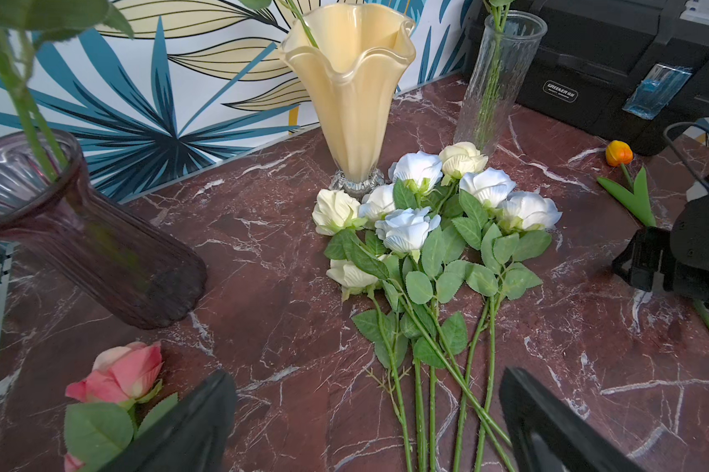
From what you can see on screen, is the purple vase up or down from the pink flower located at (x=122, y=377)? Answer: up
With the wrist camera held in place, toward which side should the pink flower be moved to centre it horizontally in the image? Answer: right
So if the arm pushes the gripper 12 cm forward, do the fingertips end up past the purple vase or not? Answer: No
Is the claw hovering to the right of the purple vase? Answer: Yes
